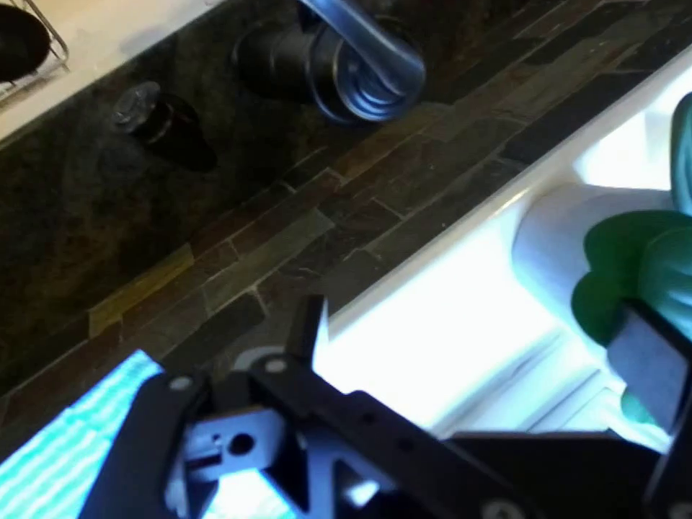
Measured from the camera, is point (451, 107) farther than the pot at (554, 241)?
Yes.

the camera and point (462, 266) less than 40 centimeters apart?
Yes.

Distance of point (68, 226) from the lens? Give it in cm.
42.7 centimeters.

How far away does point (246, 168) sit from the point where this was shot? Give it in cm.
46.3 centimeters.

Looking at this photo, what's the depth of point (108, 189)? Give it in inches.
16.9 inches.

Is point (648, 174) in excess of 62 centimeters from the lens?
No.

